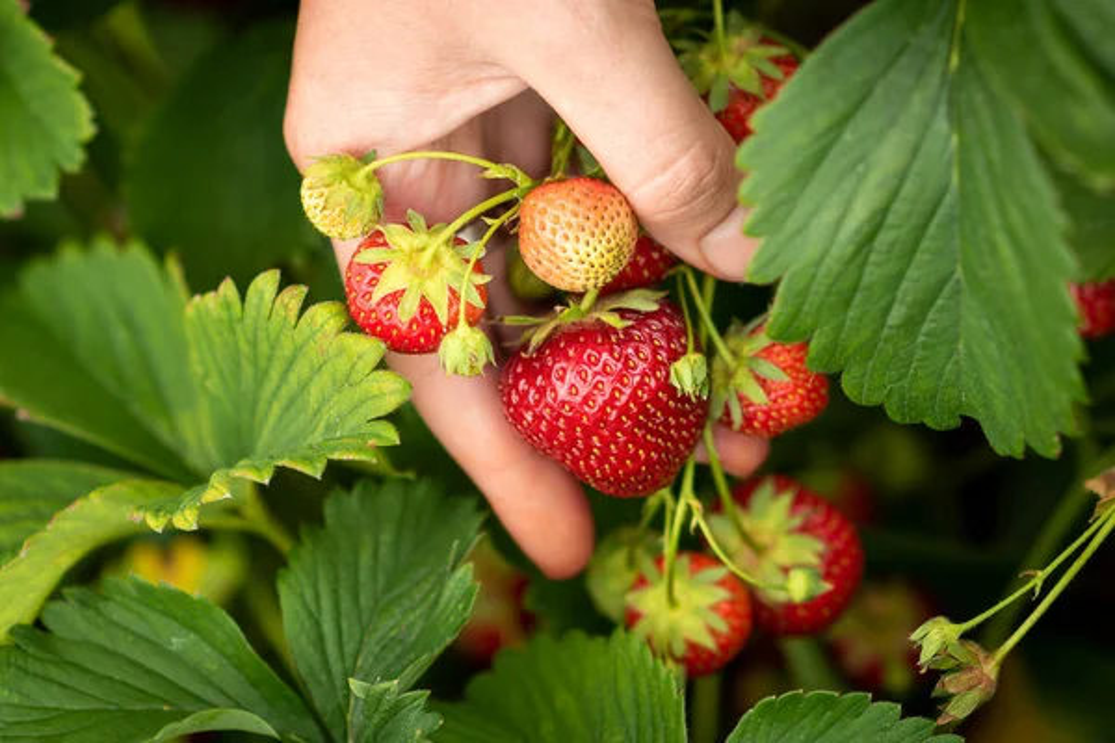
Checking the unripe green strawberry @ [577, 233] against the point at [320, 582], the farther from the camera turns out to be the point at [320, 582].
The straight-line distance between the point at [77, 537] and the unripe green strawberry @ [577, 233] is 118 millimetres.
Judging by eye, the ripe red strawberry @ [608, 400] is 319 millimetres from the camera.
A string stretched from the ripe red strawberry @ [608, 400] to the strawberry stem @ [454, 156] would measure 53 millimetres.
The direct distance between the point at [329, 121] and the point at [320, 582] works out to 93 millimetres.
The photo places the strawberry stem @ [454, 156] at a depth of 303 millimetres.
